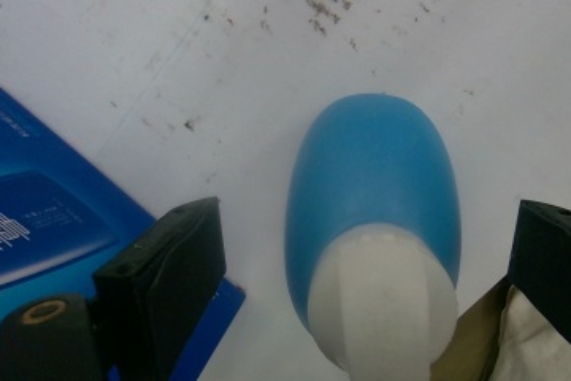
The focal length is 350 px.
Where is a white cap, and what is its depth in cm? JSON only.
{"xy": [381, 297], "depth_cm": 6.8}
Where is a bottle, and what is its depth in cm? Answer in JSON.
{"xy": [371, 229], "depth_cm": 8.2}
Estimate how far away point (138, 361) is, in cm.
6.5
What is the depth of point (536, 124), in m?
0.247
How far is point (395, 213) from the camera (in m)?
0.089
